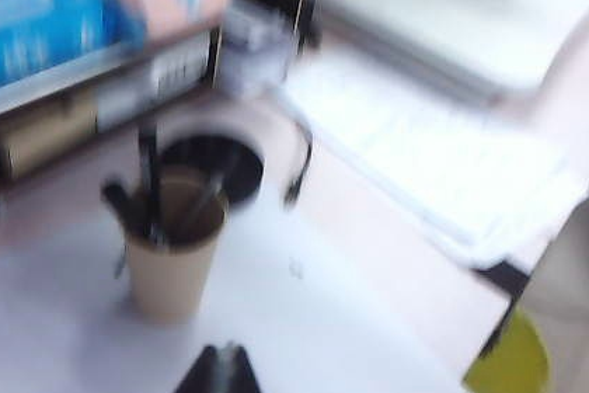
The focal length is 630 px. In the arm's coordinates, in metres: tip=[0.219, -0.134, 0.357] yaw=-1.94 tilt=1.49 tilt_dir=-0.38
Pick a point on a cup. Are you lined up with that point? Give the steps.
Cup: pixel (167, 272)
Where the gripper would land, going straight down: below the picture
Offset right in the picture ~ -0.044 m
Offset up in the picture ~ 0.246 m
Picture right, in the arm's axes = (cos(yaw), sin(yaw)) = (cos(-1.94), sin(-1.94)) = (-0.361, -0.933)
Picture up, in the arm's axes = (-sin(yaw), cos(yaw)) = (0.933, -0.361)
Move = offset right * picture right + offset up * picture up = -0.044 * (-0.361, -0.933) + 0.246 * (0.933, -0.361) = (0.245, -0.048) m
New position = tip + move = (0.219, -0.134) + (0.245, -0.048) = (0.464, -0.182) m
Length of the move = sqrt(0.245**2 + (-0.048)**2) = 0.250 m
Lined up (within 0.02 m)? 0.250 >= 0.02, so no
